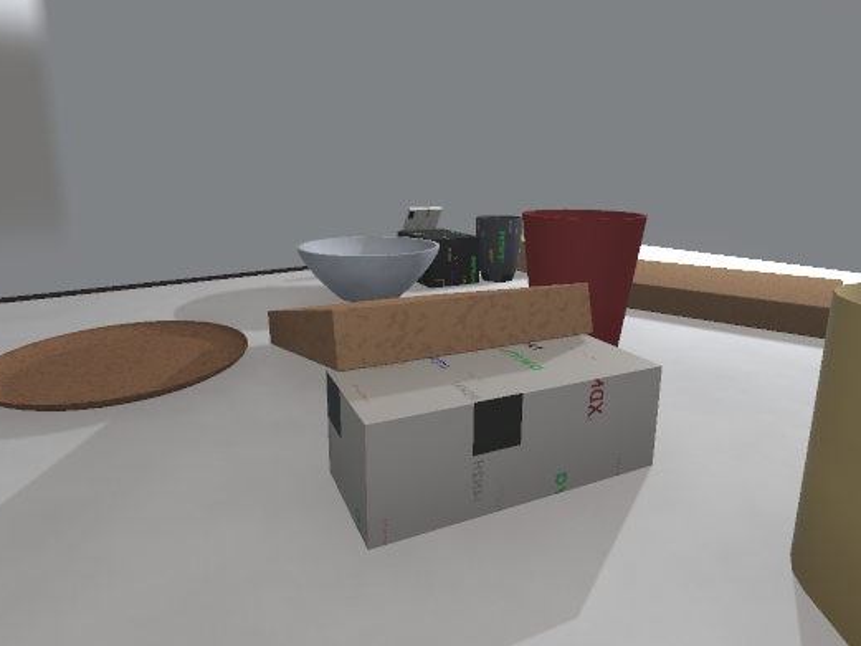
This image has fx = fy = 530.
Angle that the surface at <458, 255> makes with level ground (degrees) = 90 deg
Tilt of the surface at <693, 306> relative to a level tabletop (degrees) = 90 deg
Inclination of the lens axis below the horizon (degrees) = 16 deg
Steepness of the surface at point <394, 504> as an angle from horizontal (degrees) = 90 deg
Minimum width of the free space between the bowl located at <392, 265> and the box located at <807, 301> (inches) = 4.3 inches
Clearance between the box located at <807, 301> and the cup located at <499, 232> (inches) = 2.0 inches
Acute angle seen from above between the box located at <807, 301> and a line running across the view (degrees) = 37 deg
